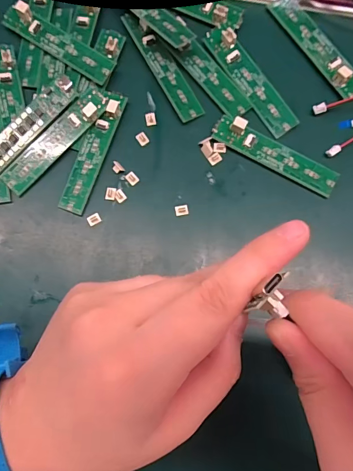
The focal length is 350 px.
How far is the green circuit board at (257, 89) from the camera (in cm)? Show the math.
Opposite edges: (212, 28), (288, 132)
Real span ≈ 8.3 cm
Apparent span = √((288 − 212)² + (132 − 28)²) = 129 px
Depth = focal length × real span ÷ apparent span = 350 × 8.3 ÷ 129 = 22.5 cm
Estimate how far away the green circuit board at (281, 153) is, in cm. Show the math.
Opposite edges: (216, 122), (335, 185)
Real span ≈ 8.5 cm
Apparent span = √((335 − 216)² + (185 − 122)²) = 135 px
Depth = focal length × real span ÷ apparent span = 350 × 8.5 ÷ 135 = 22.0 cm
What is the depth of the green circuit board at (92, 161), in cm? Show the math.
Opposite edges: (115, 93), (68, 212)
Real span ≈ 8.2 cm
Apparent span = √((115 − 68)² + (212 − 93)²) = 128 px
Depth = focal length × real span ÷ apparent span = 350 × 8.2 ÷ 128 = 22.4 cm
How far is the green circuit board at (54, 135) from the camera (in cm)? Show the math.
Opposite edges: (8, 187), (102, 93)
Real span ≈ 8.6 cm
Apparent span = √((102 − 8)² + (187 − 93)²) = 133 px
Depth = focal length × real span ÷ apparent span = 350 × 8.6 ÷ 133 = 22.6 cm
